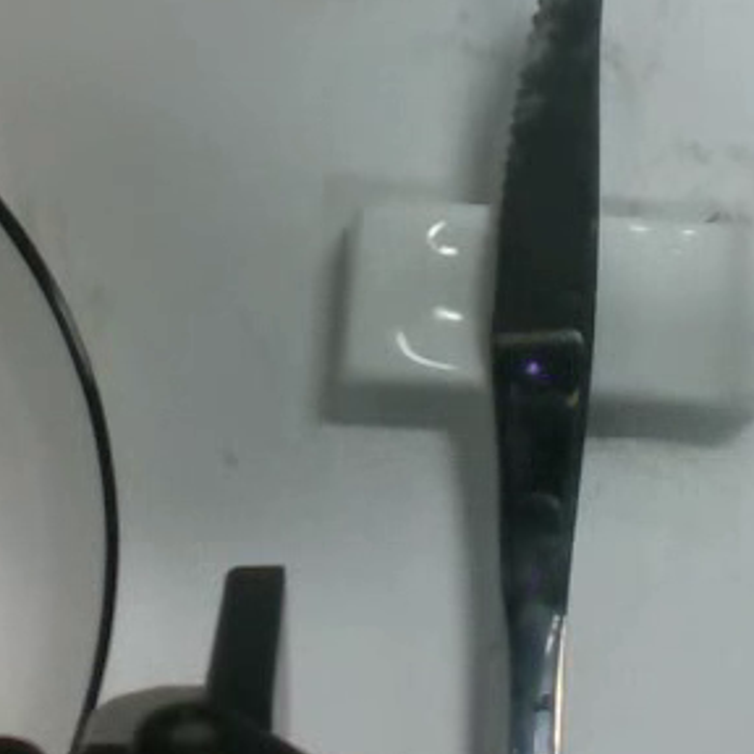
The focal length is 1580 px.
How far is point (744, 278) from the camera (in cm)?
25.3
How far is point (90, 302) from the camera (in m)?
0.267
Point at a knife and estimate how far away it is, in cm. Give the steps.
Location: (548, 208)
Endpoints: (493, 372), (588, 377)
Size in pixels = √((588 - 493)² + (377 - 372)²) = 95 px
Physical size ≈ 1.5 cm
Depth = focal length · physical size / size in pixels = 1580 · 1.5 / 95 = 24.9 cm
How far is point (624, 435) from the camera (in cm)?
26.4
